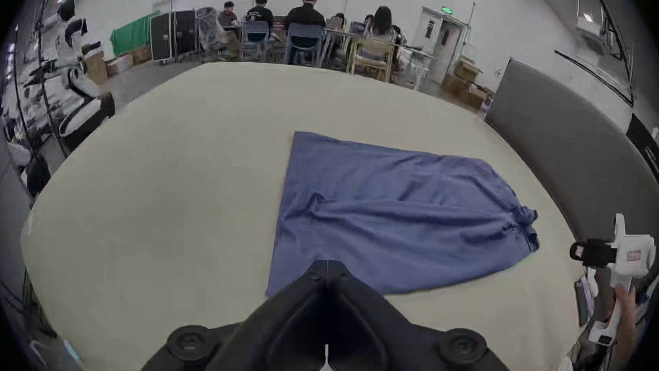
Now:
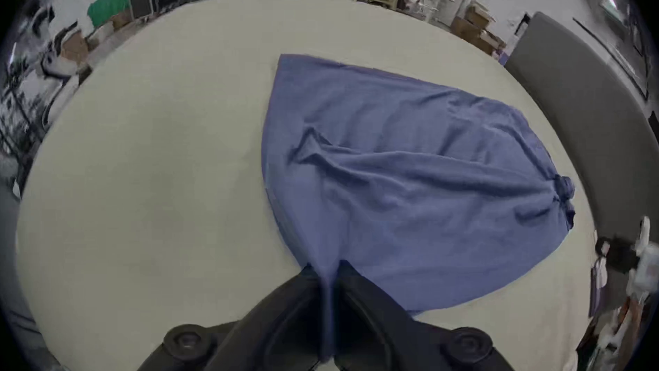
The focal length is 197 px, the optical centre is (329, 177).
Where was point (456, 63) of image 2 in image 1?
[433, 127]
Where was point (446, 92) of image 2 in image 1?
[413, 156]
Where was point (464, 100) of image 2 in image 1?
[428, 160]
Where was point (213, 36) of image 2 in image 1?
[241, 104]
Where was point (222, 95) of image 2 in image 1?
[256, 157]
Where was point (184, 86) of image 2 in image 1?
[225, 144]
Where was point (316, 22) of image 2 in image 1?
[321, 99]
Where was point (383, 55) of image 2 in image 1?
[370, 129]
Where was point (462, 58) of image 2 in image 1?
[440, 121]
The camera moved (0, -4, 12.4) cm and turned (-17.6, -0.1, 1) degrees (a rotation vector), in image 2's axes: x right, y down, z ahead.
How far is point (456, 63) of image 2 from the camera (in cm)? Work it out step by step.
In image 1: (433, 127)
Lens distortion: too large to triangulate
Estimated depth ≈ 48.0 cm
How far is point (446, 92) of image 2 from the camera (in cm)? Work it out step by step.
In image 1: (413, 156)
Lens distortion: too large to triangulate
Estimated depth ≈ 27.9 cm
